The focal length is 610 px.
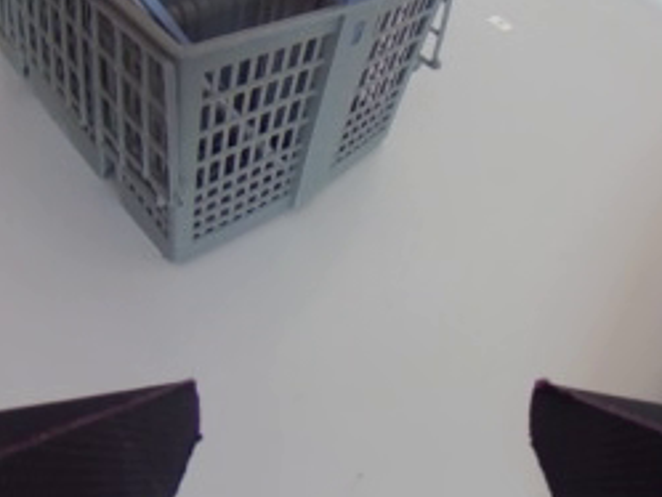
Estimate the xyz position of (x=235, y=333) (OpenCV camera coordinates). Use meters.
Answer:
(-0.040, 0.035, 0.248)

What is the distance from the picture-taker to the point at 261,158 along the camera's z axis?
23.8 cm

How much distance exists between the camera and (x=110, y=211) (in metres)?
0.27

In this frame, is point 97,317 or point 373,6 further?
point 97,317

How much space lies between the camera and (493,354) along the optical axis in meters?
0.27

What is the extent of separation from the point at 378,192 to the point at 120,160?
0.13m

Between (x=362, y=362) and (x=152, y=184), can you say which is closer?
(x=152, y=184)

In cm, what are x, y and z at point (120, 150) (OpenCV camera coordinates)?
(-8.6, -4.0, 23.4)

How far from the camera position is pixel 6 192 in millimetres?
264

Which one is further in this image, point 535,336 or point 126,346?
point 535,336

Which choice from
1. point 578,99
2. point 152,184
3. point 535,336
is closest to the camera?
point 152,184

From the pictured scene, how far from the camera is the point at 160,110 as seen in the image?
0.623 feet

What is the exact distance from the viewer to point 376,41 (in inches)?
9.05

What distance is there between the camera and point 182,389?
102 mm

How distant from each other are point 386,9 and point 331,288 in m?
0.12

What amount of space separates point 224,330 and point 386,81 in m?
0.13

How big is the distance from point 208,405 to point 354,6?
0.518ft

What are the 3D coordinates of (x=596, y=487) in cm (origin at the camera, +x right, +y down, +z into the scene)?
(3.8, 3.5, 7.7)

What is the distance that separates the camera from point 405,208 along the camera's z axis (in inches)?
12.15

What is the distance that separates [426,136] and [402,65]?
82 millimetres

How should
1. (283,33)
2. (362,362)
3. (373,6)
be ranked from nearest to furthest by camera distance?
(283,33) → (373,6) → (362,362)

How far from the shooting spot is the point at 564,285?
0.984ft

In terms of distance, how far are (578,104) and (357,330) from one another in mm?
262
